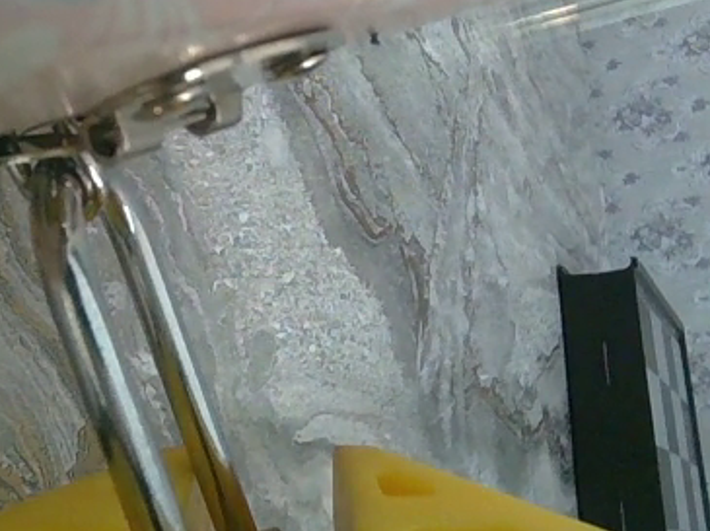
The 3D distance between point (162, 238) and point (355, 487) comes to 3.6in.
Behind point (355, 487), at a greater camera distance, sits point (547, 389), by 12.9in.
Of point (244, 405) and point (337, 154), nearest the camera position is point (244, 405).
In camera coordinates, point (524, 150) has a depth of 17.1in.
The estimated distance from point (244, 405) to point (337, 154) is 3.5in.
For point (652, 51) versus point (162, 238), closer to the camera is point (162, 238).
The straight-line distance between point (547, 389) and point (524, 150) is 5.1in.
